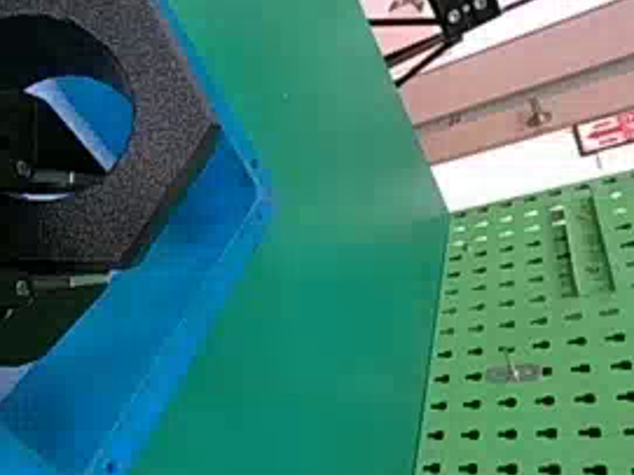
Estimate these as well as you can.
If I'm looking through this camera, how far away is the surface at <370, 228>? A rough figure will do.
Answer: 0.7 meters.
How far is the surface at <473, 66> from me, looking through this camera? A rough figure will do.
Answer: 1.9 meters.
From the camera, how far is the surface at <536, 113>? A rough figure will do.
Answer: 1.5 meters.
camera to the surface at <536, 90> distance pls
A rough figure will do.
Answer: 1.7 meters.
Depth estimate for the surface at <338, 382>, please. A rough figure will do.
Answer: 0.6 meters.
